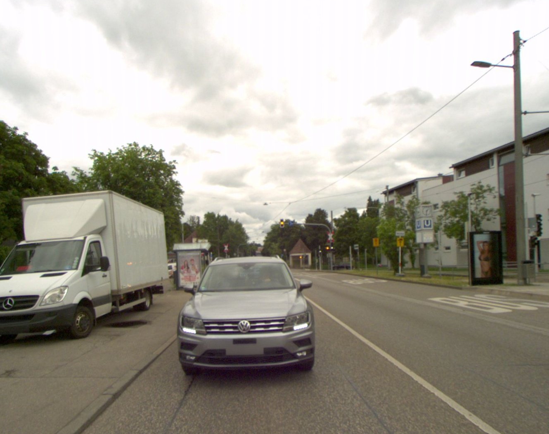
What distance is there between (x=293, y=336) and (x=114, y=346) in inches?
172

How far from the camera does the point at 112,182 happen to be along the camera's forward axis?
44426mm

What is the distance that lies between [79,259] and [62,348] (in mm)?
1857

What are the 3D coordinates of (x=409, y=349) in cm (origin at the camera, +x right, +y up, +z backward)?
(244, -243, -675)

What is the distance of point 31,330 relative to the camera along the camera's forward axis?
647cm

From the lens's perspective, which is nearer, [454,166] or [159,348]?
[159,348]

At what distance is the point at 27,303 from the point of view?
6.57 meters

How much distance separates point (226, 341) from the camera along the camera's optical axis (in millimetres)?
4404

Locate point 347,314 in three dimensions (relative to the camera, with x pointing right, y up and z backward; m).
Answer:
(2.13, -2.92, -11.01)

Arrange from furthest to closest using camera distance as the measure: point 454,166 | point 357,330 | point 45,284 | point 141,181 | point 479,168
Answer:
point 141,181, point 454,166, point 479,168, point 357,330, point 45,284

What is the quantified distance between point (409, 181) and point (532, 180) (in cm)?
1809

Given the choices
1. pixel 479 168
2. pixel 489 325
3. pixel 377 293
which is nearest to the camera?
pixel 489 325

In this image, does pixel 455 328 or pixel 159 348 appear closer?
pixel 159 348

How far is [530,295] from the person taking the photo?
41.3 ft

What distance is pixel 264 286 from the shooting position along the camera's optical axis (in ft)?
21.4

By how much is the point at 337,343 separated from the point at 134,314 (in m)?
7.30

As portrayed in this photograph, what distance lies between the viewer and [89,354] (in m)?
6.53

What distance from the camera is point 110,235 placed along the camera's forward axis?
29.9 feet

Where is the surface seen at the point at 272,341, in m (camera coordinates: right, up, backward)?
(-0.03, -1.49, -4.32)

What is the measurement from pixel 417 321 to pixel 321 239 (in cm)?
6717

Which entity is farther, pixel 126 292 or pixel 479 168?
pixel 479 168

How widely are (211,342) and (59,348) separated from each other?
469 cm

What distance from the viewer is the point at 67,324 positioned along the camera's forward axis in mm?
6906
